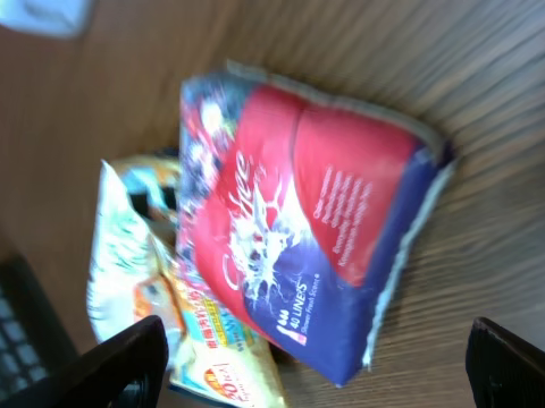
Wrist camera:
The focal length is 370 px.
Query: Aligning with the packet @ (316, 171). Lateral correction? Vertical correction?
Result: right: 0.0 cm, up: 2.1 cm
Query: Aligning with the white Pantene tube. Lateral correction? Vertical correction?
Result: left: 20.3 cm, up: 8.4 cm
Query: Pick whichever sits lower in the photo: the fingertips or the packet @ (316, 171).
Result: the fingertips
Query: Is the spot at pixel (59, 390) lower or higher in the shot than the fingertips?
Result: lower
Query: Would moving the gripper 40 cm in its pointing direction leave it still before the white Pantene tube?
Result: no
